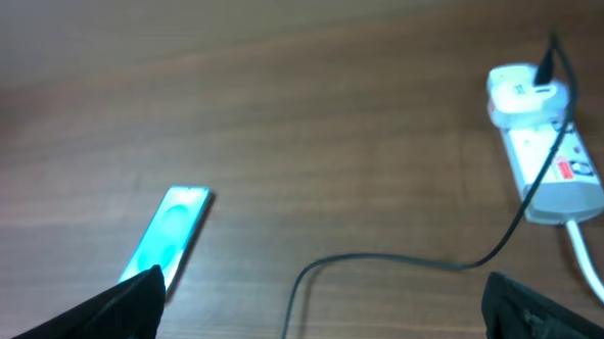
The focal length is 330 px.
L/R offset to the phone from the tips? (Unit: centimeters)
Left by 19 cm

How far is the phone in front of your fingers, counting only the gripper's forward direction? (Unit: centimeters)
24 cm

